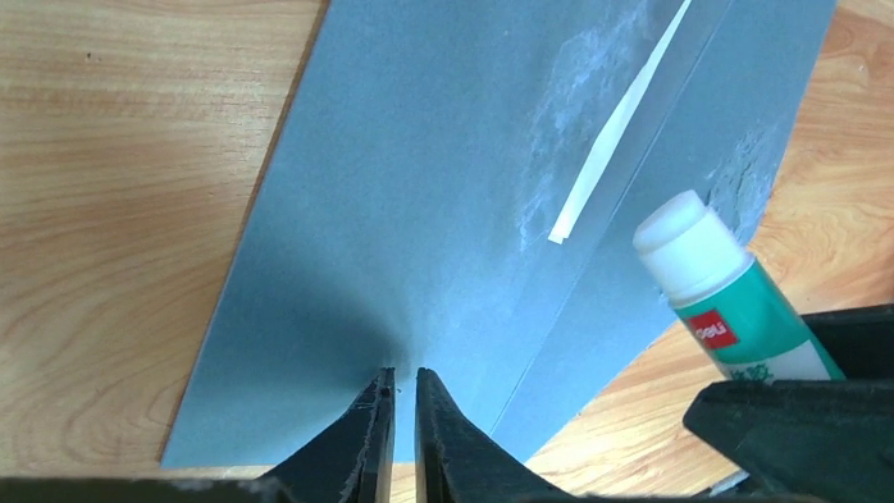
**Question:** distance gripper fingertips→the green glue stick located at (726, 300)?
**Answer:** 79 mm

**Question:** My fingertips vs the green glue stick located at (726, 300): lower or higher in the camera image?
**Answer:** lower

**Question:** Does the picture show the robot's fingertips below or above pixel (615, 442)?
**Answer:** above

